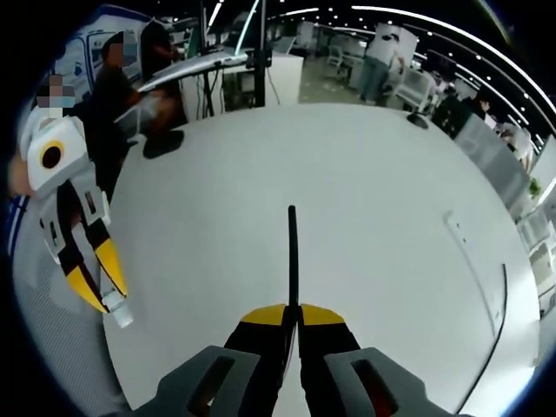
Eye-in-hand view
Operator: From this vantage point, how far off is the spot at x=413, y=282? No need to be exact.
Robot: 19 cm
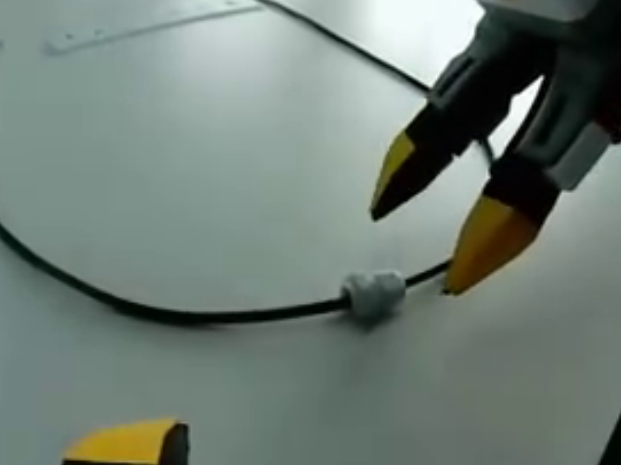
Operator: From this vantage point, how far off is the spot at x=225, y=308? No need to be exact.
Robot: 24 cm
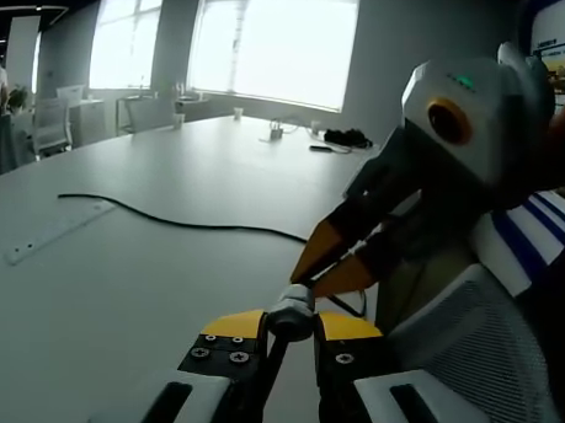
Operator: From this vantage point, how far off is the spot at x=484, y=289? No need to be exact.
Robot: 21 cm
